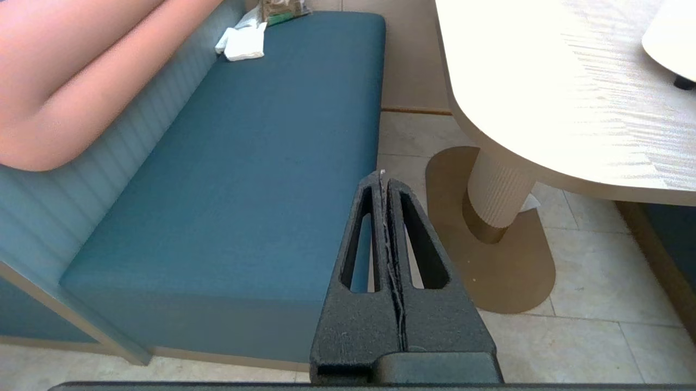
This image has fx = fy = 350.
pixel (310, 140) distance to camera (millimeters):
841
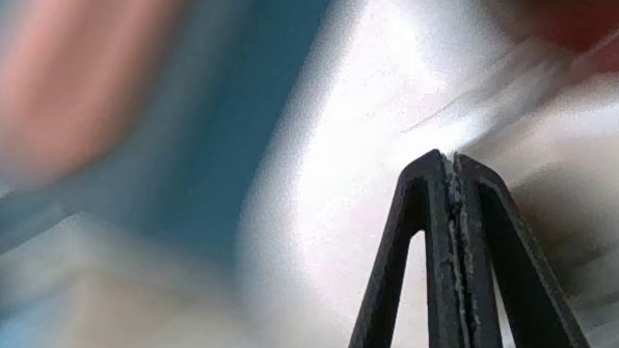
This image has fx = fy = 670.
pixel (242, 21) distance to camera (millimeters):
1384
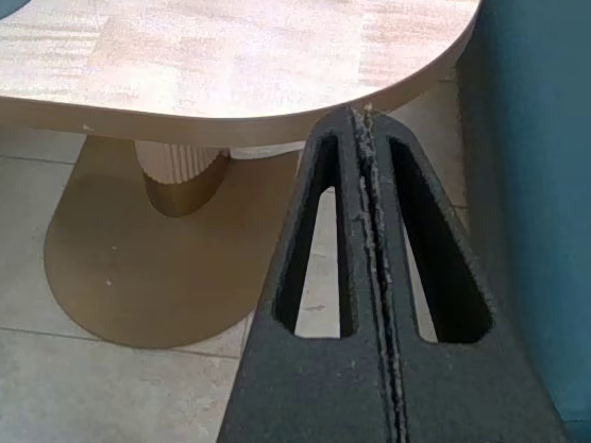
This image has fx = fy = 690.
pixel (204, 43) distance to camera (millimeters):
332
